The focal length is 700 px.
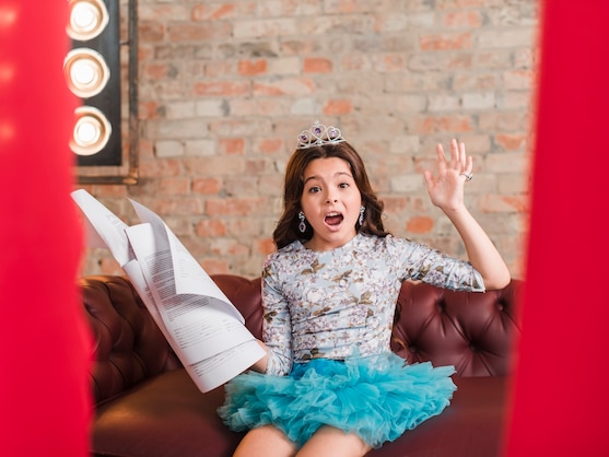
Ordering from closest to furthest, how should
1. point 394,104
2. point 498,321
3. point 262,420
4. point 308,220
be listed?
point 262,420, point 308,220, point 498,321, point 394,104

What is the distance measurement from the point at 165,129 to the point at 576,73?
2620mm

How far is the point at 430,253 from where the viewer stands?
70.6 inches

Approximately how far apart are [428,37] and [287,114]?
1.94 ft

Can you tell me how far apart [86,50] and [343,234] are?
149 centimetres

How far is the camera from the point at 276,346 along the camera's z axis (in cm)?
175

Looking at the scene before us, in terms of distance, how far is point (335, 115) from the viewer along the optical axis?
8.66 feet

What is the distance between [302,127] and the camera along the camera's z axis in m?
2.68

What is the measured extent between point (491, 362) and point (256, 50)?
1435 mm

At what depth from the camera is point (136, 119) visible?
9.10ft

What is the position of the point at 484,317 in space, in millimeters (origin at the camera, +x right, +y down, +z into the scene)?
(556, 275, 2173)

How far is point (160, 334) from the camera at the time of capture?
88.1 inches

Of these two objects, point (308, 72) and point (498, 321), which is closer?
point (498, 321)

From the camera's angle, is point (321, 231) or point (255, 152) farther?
point (255, 152)

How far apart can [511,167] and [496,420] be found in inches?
46.2

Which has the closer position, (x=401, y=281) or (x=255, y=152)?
(x=401, y=281)

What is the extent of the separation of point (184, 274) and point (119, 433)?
21.8 inches

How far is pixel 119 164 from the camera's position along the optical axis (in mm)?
2785

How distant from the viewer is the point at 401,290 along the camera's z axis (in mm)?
2261

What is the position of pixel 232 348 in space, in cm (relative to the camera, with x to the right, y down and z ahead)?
(-13, 21, 125)

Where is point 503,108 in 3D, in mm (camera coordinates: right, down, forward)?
(722, -434, 2557)

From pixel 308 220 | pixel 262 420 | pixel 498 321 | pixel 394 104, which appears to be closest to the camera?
pixel 262 420

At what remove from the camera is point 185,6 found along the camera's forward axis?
2.75 meters
